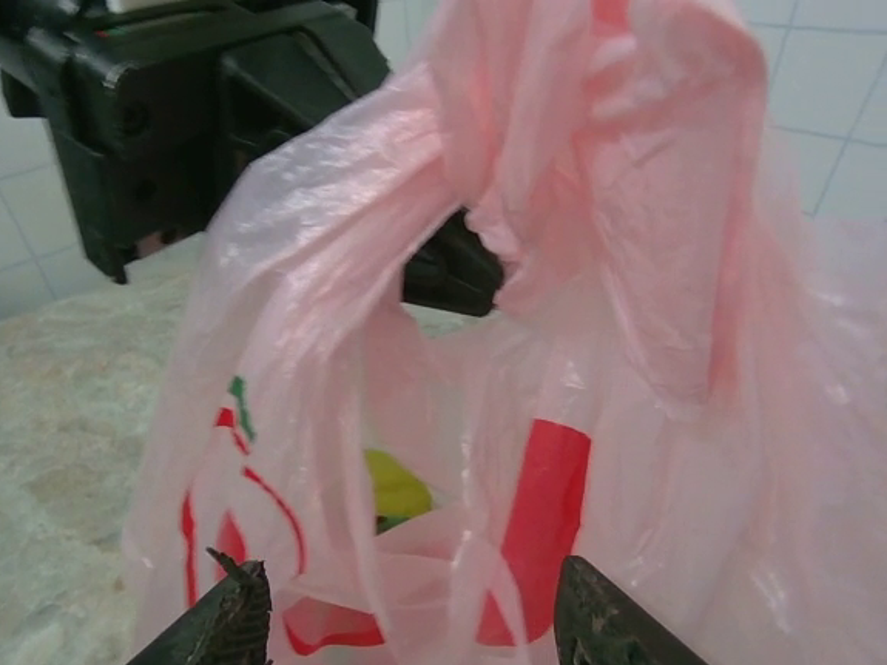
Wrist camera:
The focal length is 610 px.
tool tip to the bag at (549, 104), distance please
(Unit: millimetres) A rough figure will do.
Around 90 mm
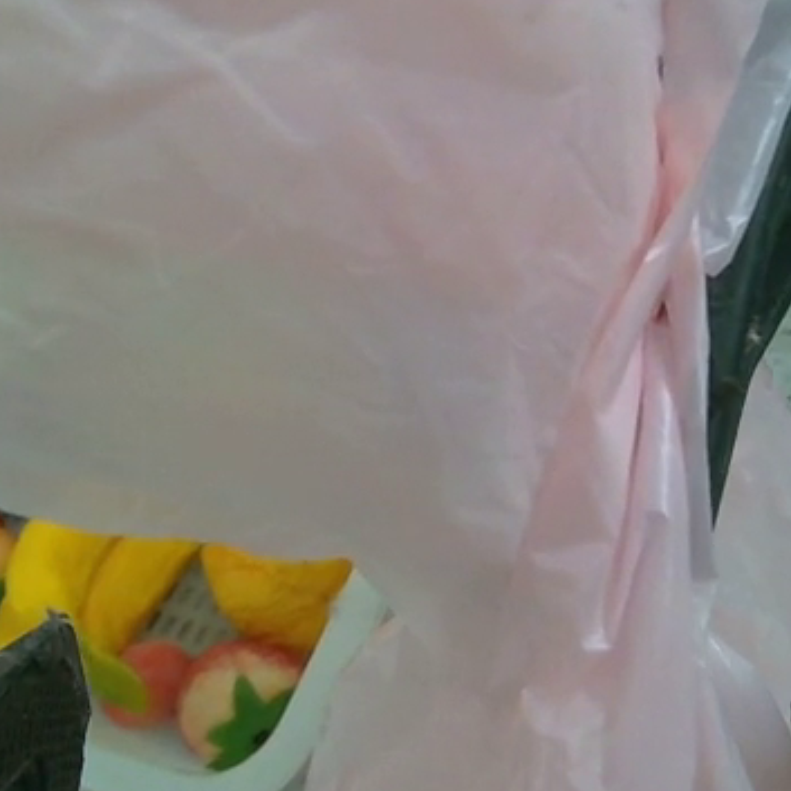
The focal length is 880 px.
tool tip to the white basket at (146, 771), distance please
(Unit: millimetres) A rough figure will do.
Around 223 mm
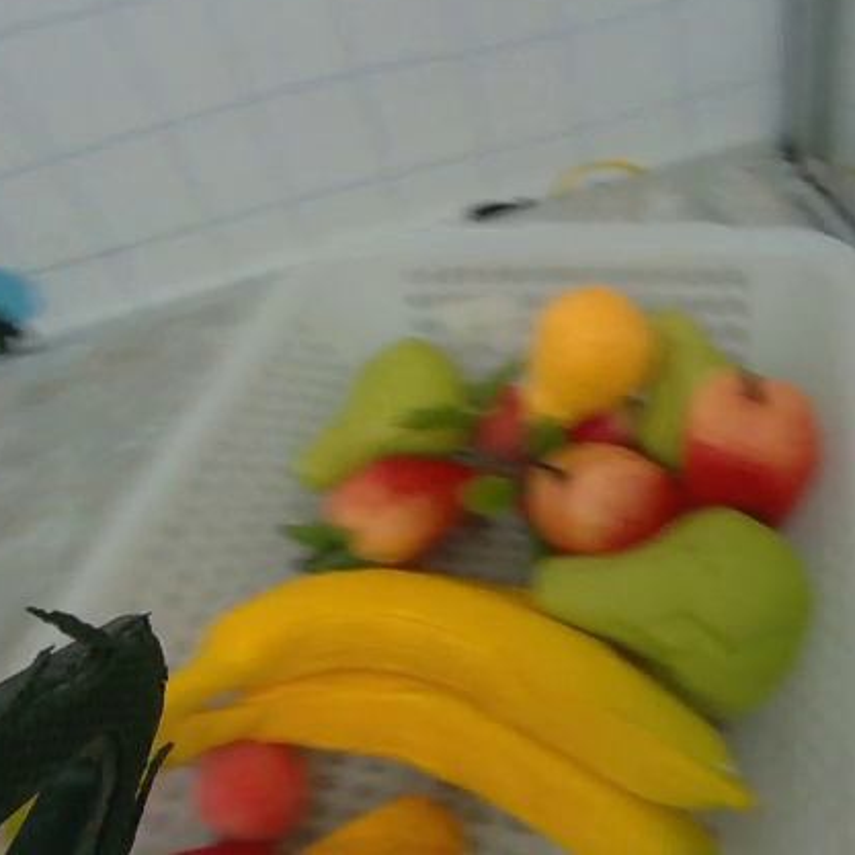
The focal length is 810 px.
tool tip to the white basket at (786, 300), distance please
(Unit: millimetres) A rough figure will do.
Around 269 mm
